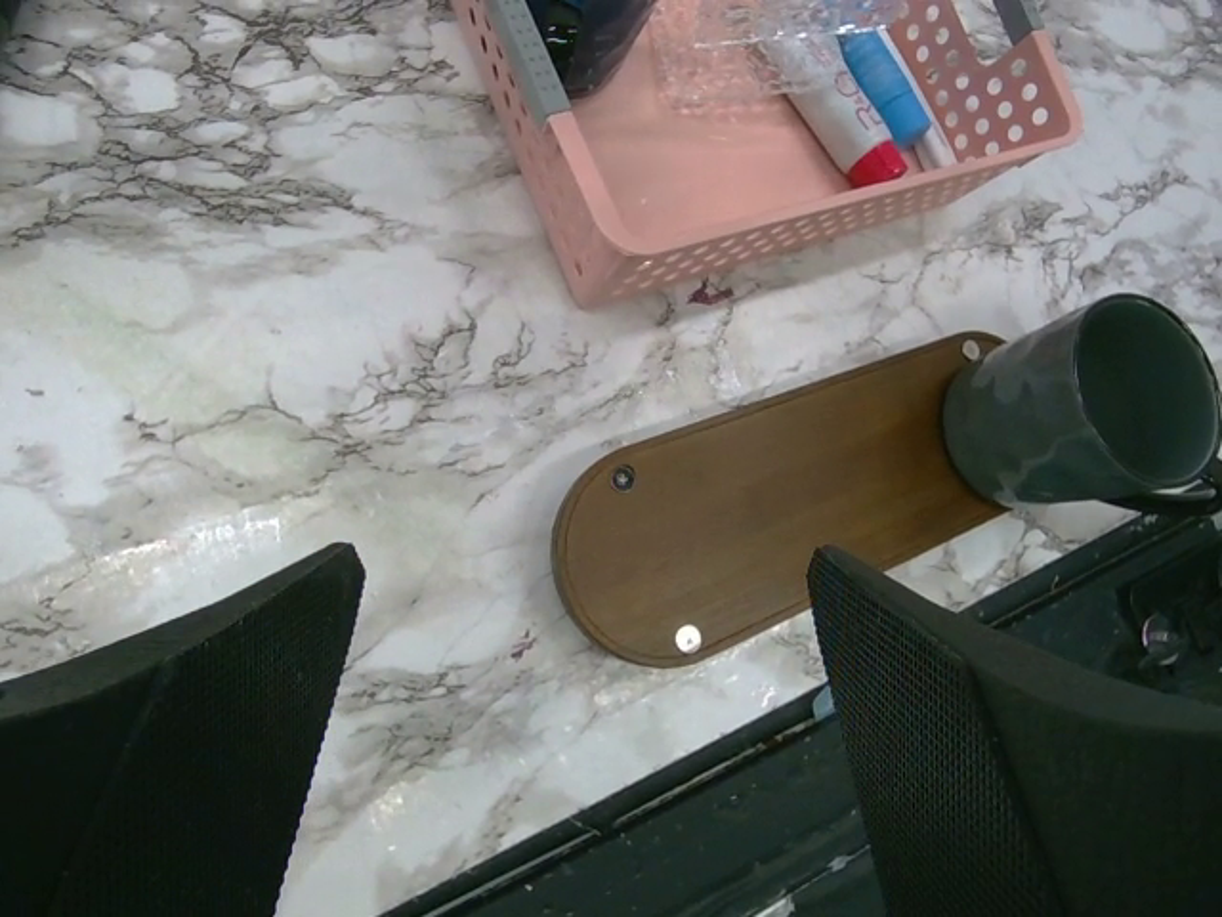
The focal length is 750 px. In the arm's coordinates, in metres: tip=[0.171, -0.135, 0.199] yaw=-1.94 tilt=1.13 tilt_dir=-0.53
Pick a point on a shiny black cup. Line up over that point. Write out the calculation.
Shiny black cup: at (1138, 425)
Spot straight below the gripper: (460, 604)
Offset right in the image ≈ 0.320 m
Offset up in the image ≈ 0.090 m
Image right, in the arm's axes = (cos(yaw), sin(yaw)) = (cos(-1.94), sin(-1.94)) = (-0.361, -0.933)
Image up, in the arm's axes = (-sin(yaw), cos(yaw)) = (0.933, -0.361)
Move = offset right * image right + offset up * image up = 0.320 * (-0.361, -0.933) + 0.090 * (0.933, -0.361) = (-0.032, -0.331) m
Goal = tip + move = (0.171, -0.135) + (-0.032, -0.331) = (0.139, -0.466) m
Length of the move = sqrt((-0.032)^2 + (-0.331)^2) = 0.333 m
Lined up before moving (within 0.02 m)? 0.333 >= 0.02, so no
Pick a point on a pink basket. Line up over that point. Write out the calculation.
Pink basket: at (652, 195)
Spot straight below the gripper: (460, 604)
Offset right in the image ≈ 0.088 m
Offset up in the image ≈ 0.213 m
Image right, in the arm's axes = (cos(yaw), sin(yaw)) = (cos(-1.94), sin(-1.94)) = (-0.361, -0.933)
Image up, in the arm's axes = (-sin(yaw), cos(yaw)) = (0.933, -0.361)
Move = offset right * image right + offset up * image up = 0.088 * (-0.361, -0.933) + 0.213 * (0.933, -0.361) = (0.167, -0.159) m
Goal = tip + move = (0.171, -0.135) + (0.167, -0.159) = (0.338, -0.294) m
Length of the move = sqrt(0.167^2 + (-0.159)^2) = 0.231 m
Lined up before moving (within 0.02 m)? 0.231 >= 0.02, so no
